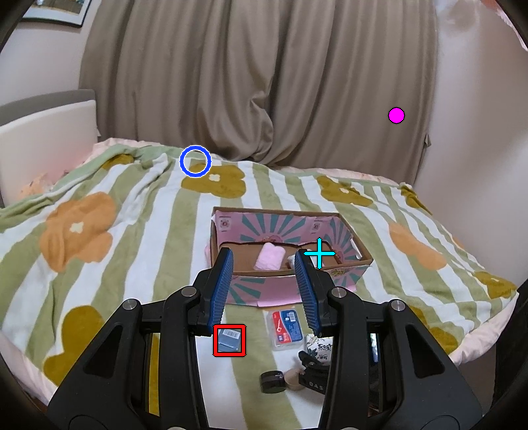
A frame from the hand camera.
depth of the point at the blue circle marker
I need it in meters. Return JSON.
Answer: {"result_m": 0.857}
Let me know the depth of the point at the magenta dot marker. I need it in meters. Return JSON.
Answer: {"result_m": 1.024}
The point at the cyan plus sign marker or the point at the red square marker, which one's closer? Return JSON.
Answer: {"result": "point at the red square marker"}
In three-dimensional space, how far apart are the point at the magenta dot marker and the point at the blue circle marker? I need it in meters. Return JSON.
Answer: {"result_m": 1.224}
